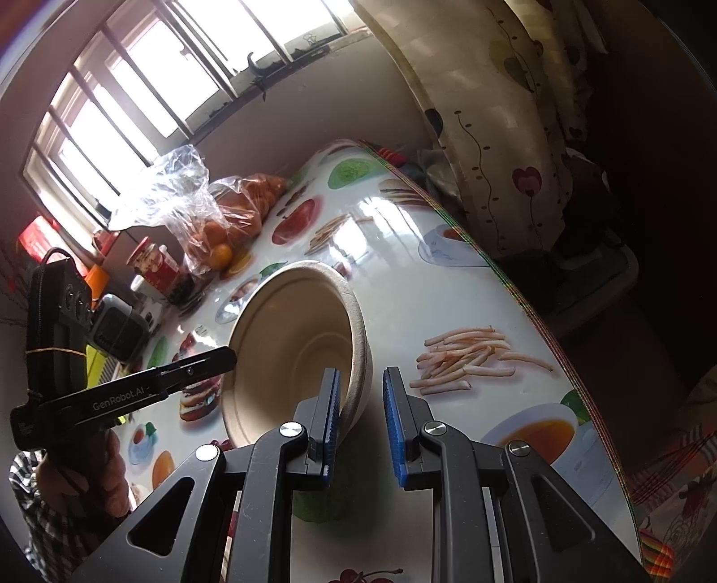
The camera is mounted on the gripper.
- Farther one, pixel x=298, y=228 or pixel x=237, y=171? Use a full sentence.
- Of pixel x=298, y=228 and pixel x=237, y=171, the more remote from the camera is pixel x=237, y=171.
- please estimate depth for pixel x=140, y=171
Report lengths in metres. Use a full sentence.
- Pixel x=140, y=171 appears at a camera distance of 0.499 m.
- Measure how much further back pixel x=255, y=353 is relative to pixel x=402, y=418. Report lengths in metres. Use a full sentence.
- Pixel x=255, y=353 is farther from the camera than pixel x=402, y=418 by 0.107 m.
